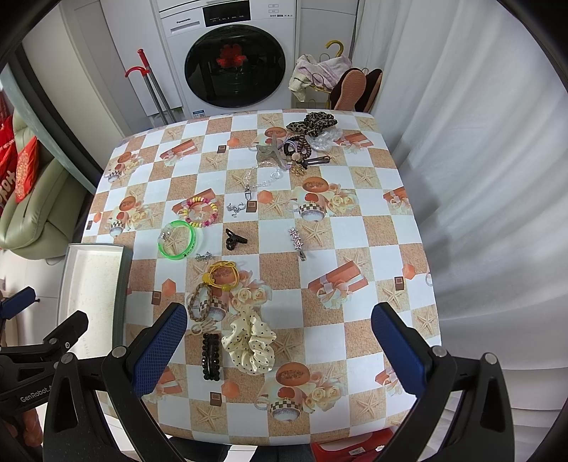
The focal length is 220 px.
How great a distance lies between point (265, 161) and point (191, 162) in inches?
6.80

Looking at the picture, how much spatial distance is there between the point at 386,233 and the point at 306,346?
0.255 meters

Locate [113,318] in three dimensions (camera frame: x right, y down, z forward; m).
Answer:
(-0.295, 0.136, 0.292)

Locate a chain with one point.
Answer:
(261, 181)

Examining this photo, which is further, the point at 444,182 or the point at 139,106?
the point at 139,106

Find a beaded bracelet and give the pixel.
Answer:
[200,211]

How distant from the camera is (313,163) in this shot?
446 millimetres

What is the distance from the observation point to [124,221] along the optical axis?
40.4 cm

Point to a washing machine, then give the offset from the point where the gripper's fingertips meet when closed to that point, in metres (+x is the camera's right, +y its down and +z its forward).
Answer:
(234, 60), offset (-0.203, -0.882, 0.612)

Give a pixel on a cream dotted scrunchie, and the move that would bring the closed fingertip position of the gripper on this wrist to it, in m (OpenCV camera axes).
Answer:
(251, 343), offset (-0.039, 0.106, 0.157)

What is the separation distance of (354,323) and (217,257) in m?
0.258

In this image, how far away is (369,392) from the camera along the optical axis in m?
0.278

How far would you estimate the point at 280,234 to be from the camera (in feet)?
1.275

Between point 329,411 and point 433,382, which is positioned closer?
point 433,382

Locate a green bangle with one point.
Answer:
(176, 238)

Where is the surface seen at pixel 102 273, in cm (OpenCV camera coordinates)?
(-37.9, 6.5, 35.5)

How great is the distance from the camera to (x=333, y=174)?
0.437 metres

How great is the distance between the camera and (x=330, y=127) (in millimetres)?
466

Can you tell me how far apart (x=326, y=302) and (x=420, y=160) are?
51.3 centimetres

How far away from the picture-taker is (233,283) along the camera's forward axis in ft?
1.166

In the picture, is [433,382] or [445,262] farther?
[445,262]

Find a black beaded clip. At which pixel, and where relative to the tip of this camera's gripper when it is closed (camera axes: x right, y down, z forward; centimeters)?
[212, 356], offset (-10.6, 14.4, 17.4)

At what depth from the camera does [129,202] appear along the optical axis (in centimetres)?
42.3
